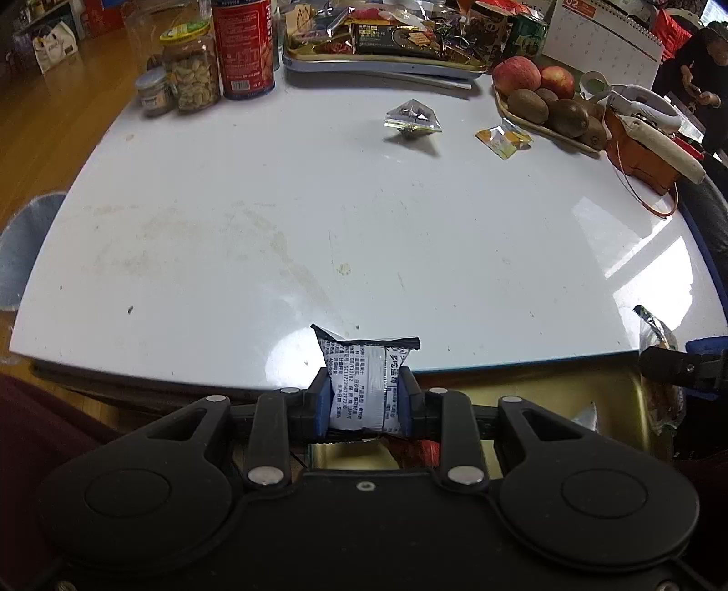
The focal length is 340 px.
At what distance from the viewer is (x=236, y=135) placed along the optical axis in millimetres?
348

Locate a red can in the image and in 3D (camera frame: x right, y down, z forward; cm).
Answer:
(246, 46), at (-14.7, -30.5, 31.2)

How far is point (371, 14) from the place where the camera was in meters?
0.394

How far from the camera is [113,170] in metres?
0.312

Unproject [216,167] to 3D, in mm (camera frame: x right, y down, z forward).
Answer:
(-162, -139, 321)

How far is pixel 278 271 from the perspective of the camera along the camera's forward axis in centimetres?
27.2

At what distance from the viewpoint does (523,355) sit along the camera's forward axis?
0.260 meters

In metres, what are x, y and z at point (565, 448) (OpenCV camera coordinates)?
(0.045, 0.035, 0.062)

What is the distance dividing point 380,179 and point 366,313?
5.85 inches

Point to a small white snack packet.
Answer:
(364,387)

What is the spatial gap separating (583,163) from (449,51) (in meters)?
0.262

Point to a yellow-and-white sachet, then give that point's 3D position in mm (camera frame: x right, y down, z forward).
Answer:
(503, 139), at (175, -200, 376)

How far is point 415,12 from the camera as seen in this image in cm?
40.6

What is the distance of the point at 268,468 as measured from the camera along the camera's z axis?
0.062 m

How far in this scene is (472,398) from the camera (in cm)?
23.2

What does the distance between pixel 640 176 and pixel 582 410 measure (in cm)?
46.7

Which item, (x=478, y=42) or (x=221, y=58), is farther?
(x=478, y=42)

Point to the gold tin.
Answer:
[546, 400]

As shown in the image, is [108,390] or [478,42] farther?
[478,42]

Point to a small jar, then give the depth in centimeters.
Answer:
(153, 93), 32.9 centimeters

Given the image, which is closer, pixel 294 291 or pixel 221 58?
pixel 294 291

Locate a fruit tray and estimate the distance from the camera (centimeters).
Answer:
(546, 105), 39.0 centimeters

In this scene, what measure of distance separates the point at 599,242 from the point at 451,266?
21.1 cm
